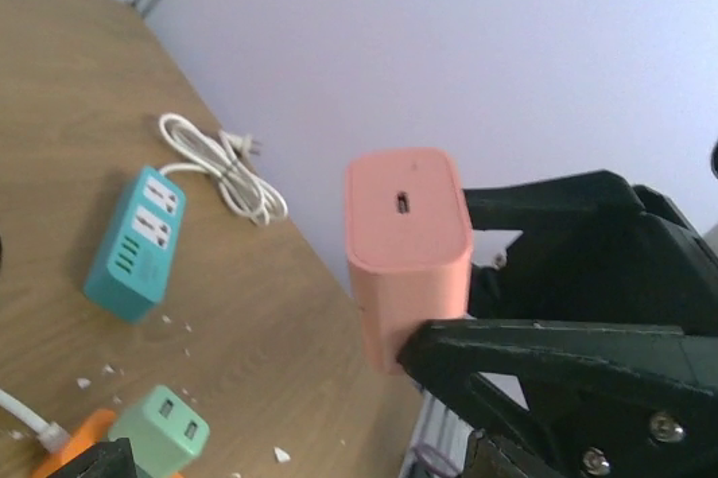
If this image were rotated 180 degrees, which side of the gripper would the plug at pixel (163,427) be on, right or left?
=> right
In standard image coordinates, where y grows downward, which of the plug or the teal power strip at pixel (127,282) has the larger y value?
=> the plug
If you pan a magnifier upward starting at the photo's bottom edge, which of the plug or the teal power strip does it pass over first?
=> the plug
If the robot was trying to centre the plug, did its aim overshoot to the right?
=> yes
